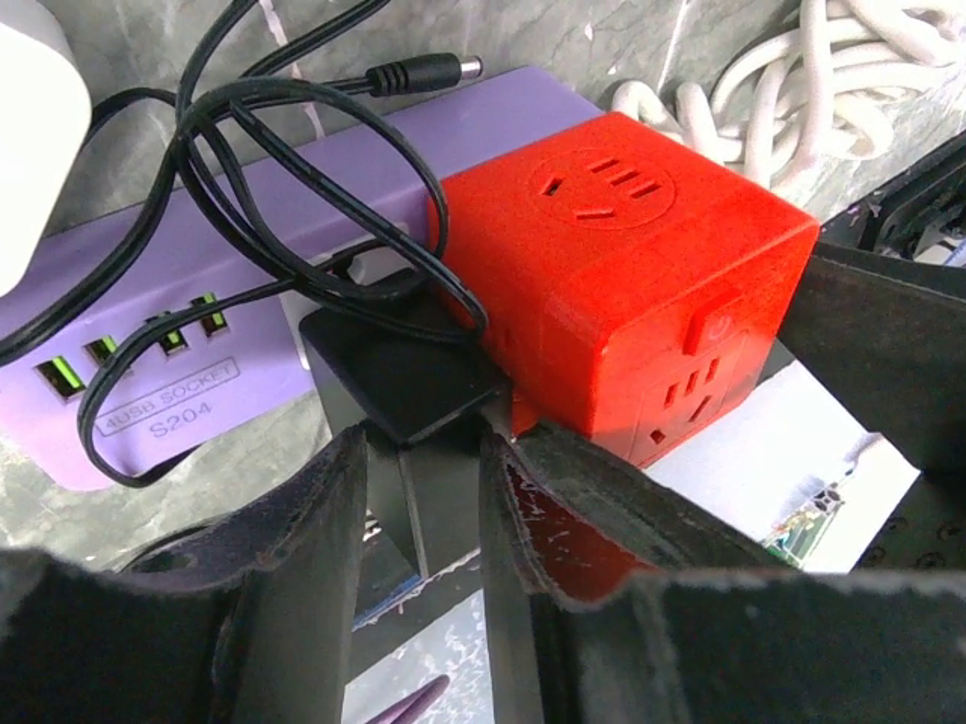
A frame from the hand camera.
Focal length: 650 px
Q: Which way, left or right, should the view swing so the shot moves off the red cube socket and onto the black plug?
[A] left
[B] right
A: A
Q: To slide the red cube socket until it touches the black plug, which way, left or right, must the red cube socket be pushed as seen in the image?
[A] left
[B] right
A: A
